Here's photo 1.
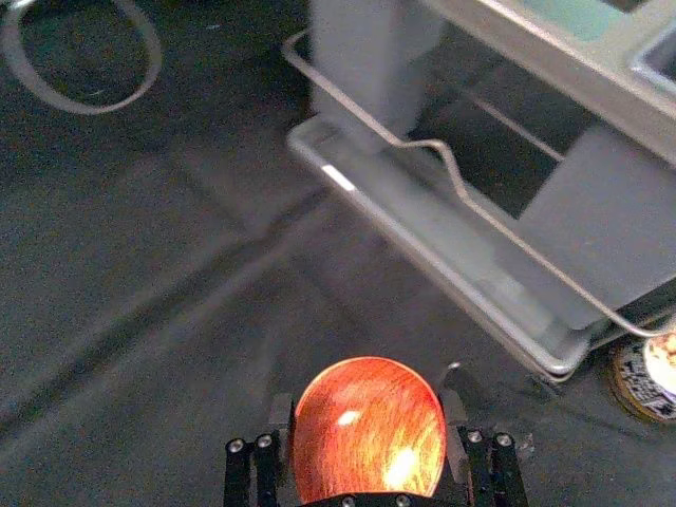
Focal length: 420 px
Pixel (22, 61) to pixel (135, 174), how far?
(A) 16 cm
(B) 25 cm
A
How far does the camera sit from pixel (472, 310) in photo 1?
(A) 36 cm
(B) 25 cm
B
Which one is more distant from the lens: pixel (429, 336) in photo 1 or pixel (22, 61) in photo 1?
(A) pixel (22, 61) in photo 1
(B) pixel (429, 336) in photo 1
A
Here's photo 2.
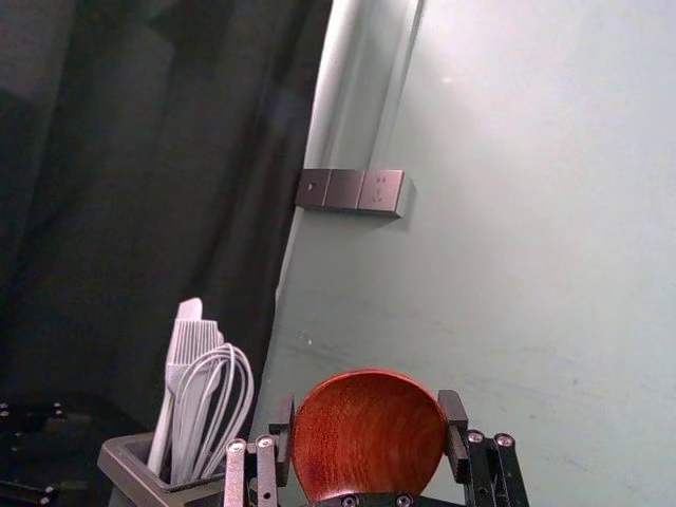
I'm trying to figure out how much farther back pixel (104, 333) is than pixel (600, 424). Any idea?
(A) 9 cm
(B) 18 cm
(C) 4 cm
B
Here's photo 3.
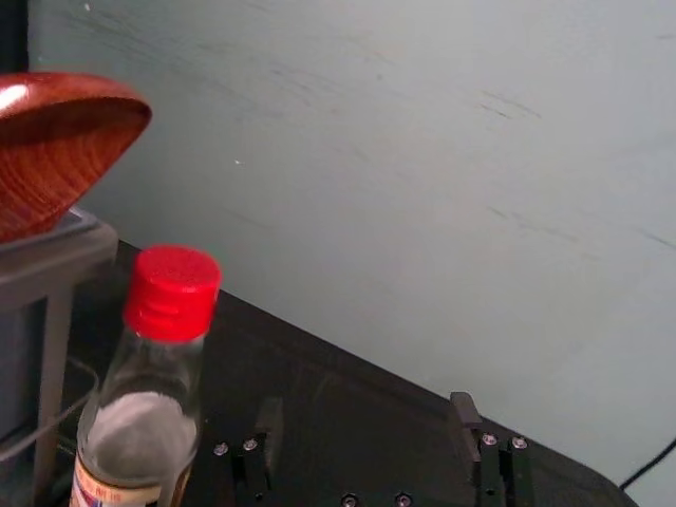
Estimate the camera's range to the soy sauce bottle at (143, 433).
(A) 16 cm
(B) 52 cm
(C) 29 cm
A
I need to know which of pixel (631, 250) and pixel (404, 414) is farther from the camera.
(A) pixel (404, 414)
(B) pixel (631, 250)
B
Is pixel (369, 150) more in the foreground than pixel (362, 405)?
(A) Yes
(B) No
B
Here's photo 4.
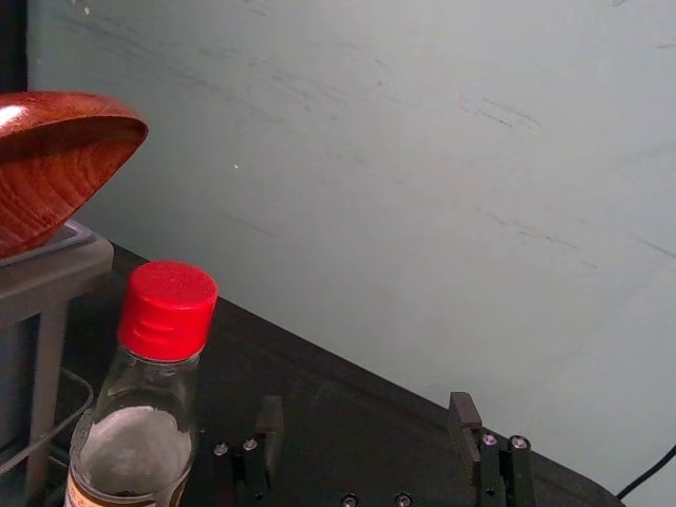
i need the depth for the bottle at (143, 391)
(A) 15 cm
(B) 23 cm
A
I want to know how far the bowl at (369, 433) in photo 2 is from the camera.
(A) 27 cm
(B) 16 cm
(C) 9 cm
B
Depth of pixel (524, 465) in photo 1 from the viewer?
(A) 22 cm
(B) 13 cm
A
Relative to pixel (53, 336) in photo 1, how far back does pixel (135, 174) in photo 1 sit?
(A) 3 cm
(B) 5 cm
B
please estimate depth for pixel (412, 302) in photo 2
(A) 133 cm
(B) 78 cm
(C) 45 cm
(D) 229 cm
B
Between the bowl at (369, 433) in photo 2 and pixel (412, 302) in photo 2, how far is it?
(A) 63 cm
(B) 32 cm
A
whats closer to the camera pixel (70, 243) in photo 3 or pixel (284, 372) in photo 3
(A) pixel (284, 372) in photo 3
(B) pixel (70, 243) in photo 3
B
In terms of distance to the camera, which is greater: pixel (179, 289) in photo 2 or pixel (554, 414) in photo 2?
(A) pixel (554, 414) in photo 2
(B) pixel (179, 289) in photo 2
B
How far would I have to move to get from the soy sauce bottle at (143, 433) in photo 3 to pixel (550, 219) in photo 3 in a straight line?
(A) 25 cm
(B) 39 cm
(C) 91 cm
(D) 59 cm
D
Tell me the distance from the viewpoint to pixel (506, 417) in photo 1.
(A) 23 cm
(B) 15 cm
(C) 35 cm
A
